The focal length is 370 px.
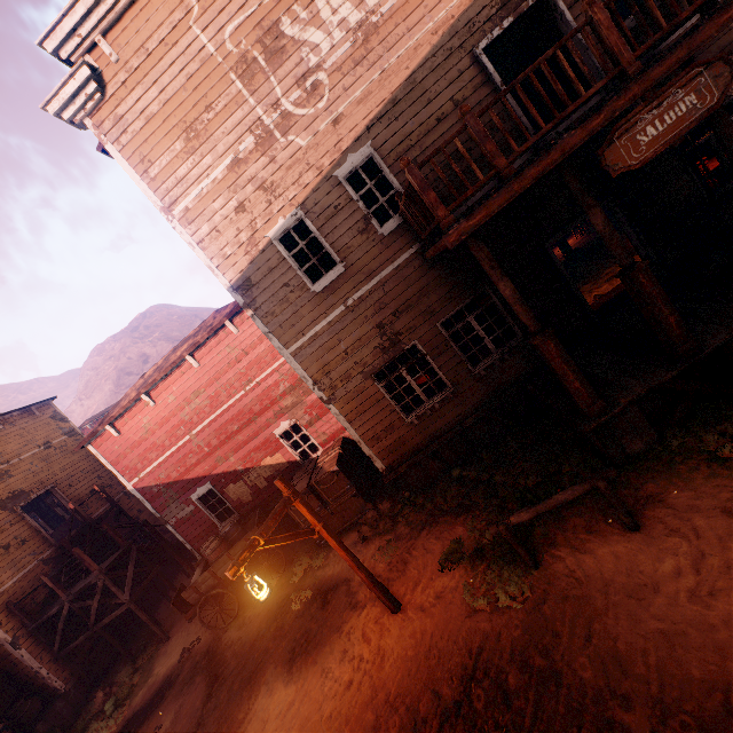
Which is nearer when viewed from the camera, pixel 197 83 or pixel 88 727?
pixel 197 83

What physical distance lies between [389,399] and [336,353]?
1.72 metres

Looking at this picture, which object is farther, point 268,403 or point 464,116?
point 268,403

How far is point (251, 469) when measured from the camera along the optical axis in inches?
503

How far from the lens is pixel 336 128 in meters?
7.80

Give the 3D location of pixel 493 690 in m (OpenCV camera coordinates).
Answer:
(1.62, 4.13, 4.68)

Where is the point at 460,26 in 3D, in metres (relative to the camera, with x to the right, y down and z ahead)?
(1.88, -6.77, 7.30)

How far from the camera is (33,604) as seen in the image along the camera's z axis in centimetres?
1351

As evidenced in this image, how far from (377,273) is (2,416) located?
63.3 feet

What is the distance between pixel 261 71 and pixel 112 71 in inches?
125

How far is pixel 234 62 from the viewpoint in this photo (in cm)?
761

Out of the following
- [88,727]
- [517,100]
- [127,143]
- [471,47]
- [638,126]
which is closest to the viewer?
[638,126]

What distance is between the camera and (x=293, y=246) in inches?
695

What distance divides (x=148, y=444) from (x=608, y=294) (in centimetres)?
1495

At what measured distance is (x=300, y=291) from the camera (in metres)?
8.54

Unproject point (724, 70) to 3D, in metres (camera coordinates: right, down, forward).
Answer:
(4.43, -3.67, 4.54)

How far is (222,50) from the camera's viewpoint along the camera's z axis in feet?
24.9

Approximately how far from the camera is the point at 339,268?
8344 millimetres

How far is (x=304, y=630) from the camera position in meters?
8.23

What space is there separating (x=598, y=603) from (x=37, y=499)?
2669cm

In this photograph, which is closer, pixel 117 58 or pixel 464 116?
pixel 464 116

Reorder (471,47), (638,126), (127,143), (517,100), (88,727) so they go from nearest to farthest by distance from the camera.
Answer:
1. (638,126)
2. (471,47)
3. (127,143)
4. (517,100)
5. (88,727)

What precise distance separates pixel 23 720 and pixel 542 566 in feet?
56.9
